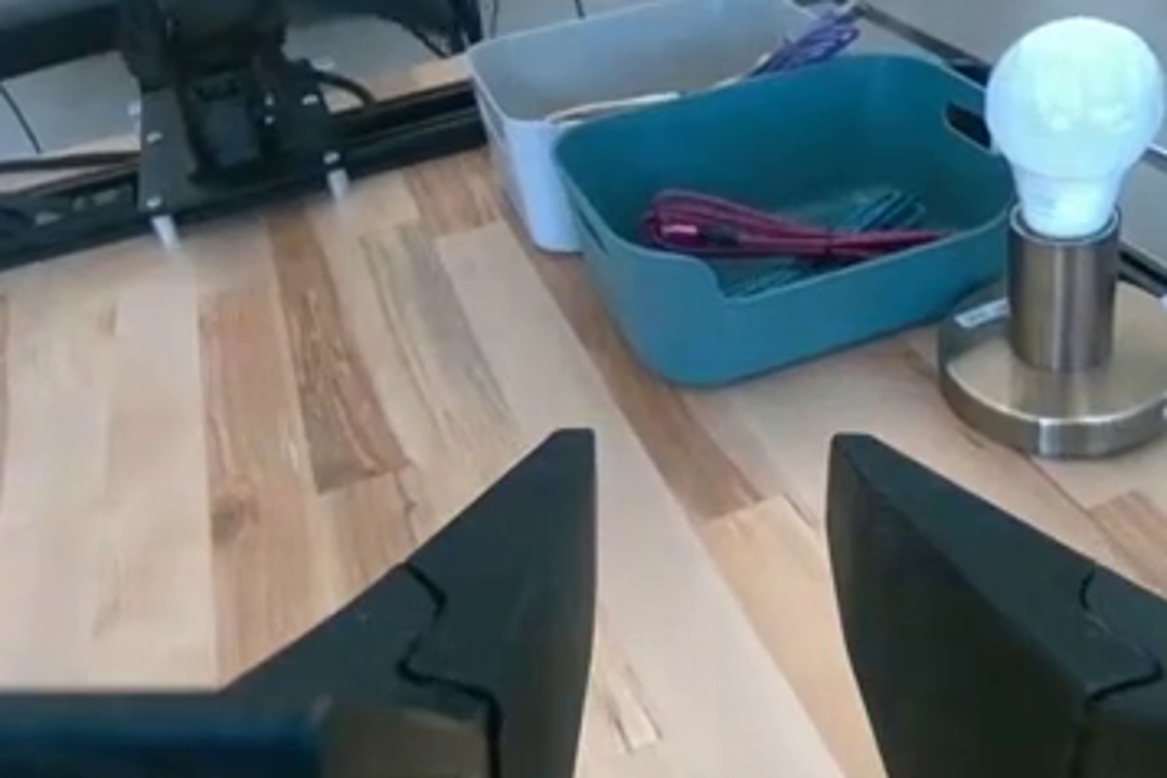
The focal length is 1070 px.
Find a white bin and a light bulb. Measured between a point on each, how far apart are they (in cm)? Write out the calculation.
White bin: pixel (671, 44), depth ≈ 66.2 cm
Light bulb: pixel (1080, 73), depth ≈ 35.3 cm
Gap across the image ≈ 14.4 cm
Depth gap = 66.2 - 35.3 = 30.9 cm
Total distance = √(gap across the image² + depth gap²) = √(14.4² + 30.9²) = 34.1 cm
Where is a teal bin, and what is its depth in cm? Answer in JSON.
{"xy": [795, 142], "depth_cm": 55.7}
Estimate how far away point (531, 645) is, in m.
0.07
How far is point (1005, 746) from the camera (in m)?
0.07
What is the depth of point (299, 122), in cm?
67.2
